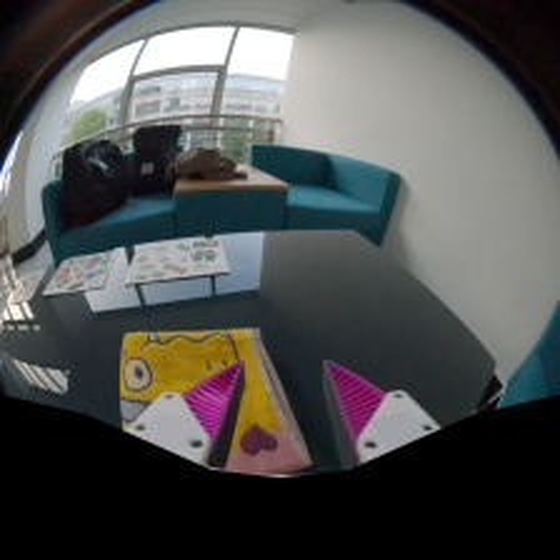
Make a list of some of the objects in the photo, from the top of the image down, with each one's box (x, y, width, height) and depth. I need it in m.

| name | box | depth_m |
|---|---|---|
| black bag | [130, 125, 52, 70] | 0.882 |
| teal sofa | [250, 142, 150, 103] | 1.329 |
| brown bag | [175, 145, 60, 35] | 0.742 |
| white sticker sheet | [125, 238, 105, 47] | 0.417 |
| yellow cartoon towel | [120, 330, 192, 145] | 0.156 |

